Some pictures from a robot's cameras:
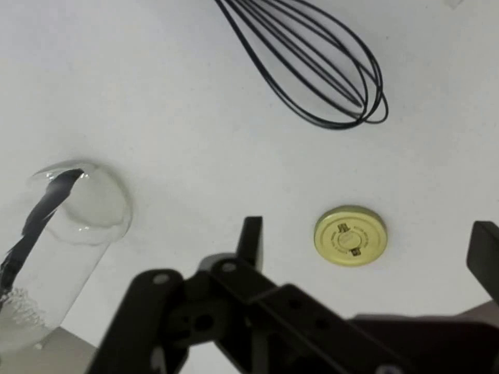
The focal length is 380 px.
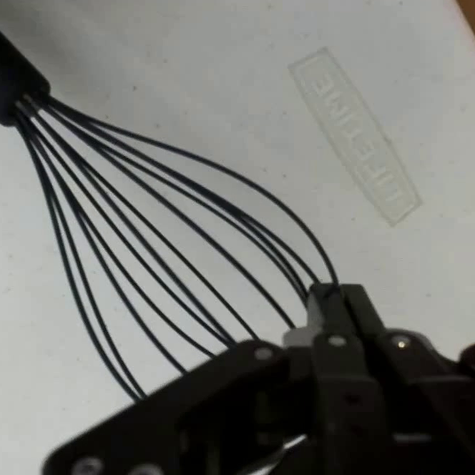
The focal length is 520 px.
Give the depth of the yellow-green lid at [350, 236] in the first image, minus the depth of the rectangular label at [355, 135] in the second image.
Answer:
14.3 cm
